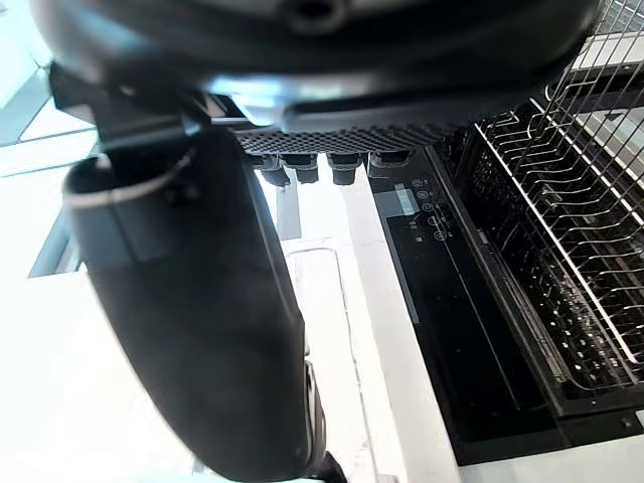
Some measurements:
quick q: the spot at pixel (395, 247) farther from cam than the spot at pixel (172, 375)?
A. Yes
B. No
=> A. Yes
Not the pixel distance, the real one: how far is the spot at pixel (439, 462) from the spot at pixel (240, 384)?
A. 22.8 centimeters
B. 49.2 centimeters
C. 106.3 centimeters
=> A. 22.8 centimeters
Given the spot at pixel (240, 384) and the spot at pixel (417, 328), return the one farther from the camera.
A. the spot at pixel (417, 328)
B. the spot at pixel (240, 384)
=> A. the spot at pixel (417, 328)
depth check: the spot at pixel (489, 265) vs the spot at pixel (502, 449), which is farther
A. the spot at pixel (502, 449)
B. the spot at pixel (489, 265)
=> B. the spot at pixel (489, 265)
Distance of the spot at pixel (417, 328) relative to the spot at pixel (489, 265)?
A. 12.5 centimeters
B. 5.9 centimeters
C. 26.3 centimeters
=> A. 12.5 centimeters
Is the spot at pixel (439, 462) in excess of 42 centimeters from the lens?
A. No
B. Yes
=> A. No
